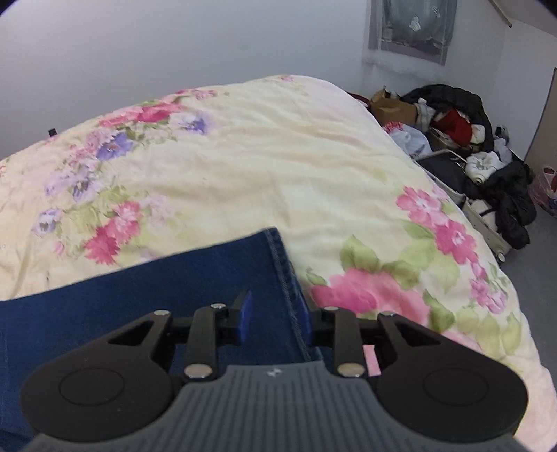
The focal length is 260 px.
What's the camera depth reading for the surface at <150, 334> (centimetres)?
7.1 cm.

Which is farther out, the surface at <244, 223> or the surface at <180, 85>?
The surface at <180, 85>.

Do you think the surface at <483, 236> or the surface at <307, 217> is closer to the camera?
The surface at <307, 217>.

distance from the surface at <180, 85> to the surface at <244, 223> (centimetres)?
161.7 cm.

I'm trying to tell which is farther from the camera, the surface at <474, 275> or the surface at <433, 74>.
The surface at <433, 74>.

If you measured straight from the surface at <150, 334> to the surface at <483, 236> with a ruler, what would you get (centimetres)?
140.8 cm.

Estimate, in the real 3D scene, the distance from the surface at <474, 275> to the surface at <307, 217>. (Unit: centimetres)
20.4 cm.

